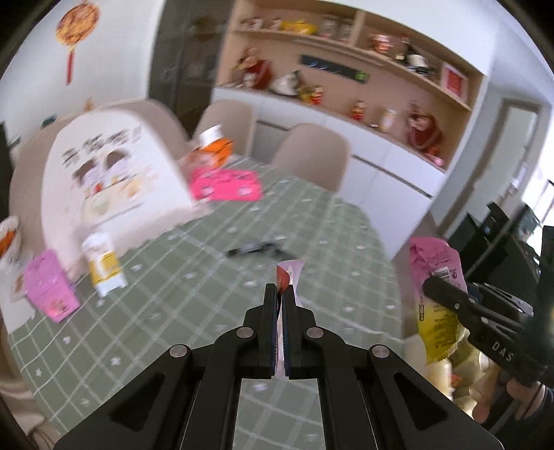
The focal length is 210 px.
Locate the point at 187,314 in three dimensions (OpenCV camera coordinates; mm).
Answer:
(-138, 122, 287)

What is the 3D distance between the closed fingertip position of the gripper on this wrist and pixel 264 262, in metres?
0.274

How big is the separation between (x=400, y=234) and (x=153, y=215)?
145.2 centimetres

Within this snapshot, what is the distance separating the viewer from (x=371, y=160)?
113.9cm

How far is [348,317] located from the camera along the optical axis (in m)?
0.351

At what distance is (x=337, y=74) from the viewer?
1.114 m

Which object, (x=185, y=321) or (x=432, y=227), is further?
(x=432, y=227)

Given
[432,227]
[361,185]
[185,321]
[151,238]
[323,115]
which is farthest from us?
[432,227]

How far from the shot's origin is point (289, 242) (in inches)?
18.17

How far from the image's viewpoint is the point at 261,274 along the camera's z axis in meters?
0.380

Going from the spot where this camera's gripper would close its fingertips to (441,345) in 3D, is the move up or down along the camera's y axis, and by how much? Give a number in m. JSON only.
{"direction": "down", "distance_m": 0.062}

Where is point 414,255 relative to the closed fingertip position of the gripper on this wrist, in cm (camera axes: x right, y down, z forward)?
(12.9, -1.4, 3.9)

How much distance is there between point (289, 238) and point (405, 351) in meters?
0.352

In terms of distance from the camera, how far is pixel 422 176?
3.426ft

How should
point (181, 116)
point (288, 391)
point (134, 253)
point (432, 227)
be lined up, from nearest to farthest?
point (288, 391) → point (134, 253) → point (181, 116) → point (432, 227)

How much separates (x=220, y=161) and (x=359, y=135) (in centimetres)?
90.0

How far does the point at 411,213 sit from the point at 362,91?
89.3 centimetres

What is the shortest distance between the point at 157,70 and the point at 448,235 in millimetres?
4016

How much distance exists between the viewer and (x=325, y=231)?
0.524 meters

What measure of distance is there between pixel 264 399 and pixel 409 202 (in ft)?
4.426

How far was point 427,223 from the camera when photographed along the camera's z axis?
2541 mm

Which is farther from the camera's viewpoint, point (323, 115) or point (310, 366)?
point (323, 115)

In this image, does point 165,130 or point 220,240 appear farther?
point 165,130

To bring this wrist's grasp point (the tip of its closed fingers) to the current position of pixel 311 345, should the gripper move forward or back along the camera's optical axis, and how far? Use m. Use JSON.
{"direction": "back", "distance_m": 0.059}

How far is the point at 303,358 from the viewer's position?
2.65 inches

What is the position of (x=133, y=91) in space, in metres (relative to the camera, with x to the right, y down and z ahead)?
(-1.303, -1.281, 1.259)

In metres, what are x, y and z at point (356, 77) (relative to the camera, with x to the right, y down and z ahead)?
(0.531, -1.053, 1.077)
